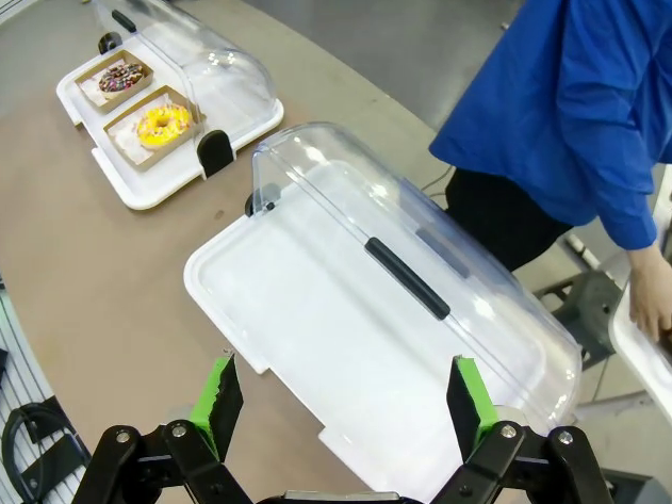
Operator: Check which of point (468, 252) and point (261, 368) is farther from the camera.
Robot: Farther: point (261, 368)
Operator: Guess how far point (148, 243) is from the lens. (in centimeters)
Robot: It's 52cm away.
Operator: distance camera point (314, 21)
(in centimeters)
Robot: I'd say 203cm.
